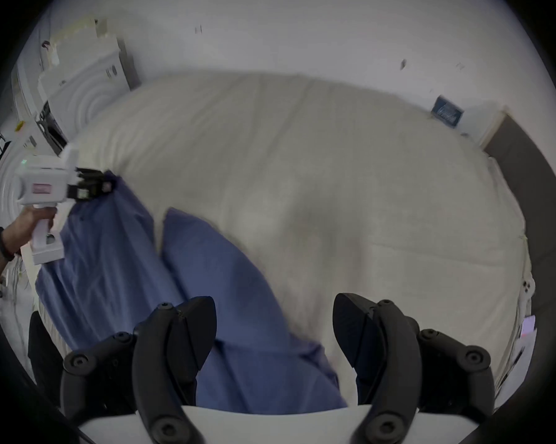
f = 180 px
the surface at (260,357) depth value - 6.0 in
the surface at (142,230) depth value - 8.3 in
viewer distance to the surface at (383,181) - 9.9 in
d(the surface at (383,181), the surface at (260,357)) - 11.9 in
